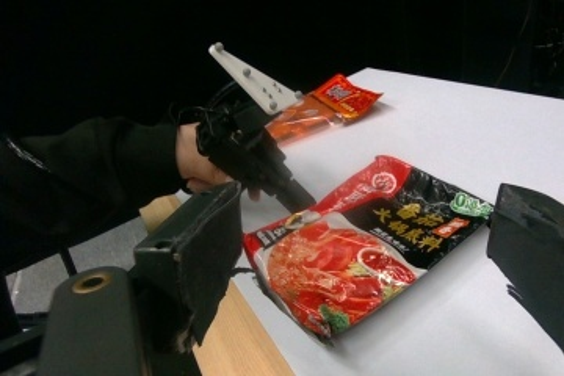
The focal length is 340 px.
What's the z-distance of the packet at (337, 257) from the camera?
29 cm
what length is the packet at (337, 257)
20 cm
